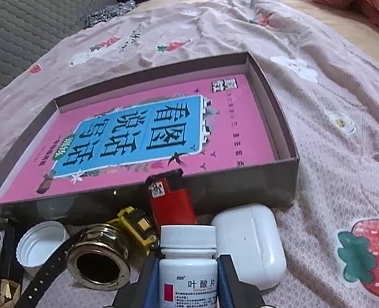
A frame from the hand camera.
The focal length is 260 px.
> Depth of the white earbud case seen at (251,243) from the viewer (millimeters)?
~145 mm
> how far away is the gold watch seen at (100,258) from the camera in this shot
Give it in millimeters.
~154 mm
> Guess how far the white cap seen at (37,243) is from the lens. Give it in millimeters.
~188 mm
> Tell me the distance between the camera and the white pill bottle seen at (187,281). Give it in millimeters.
~97 mm
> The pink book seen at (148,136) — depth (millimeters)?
~264 mm
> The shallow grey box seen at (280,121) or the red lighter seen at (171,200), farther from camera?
the shallow grey box
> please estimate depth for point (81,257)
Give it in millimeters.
~149 mm
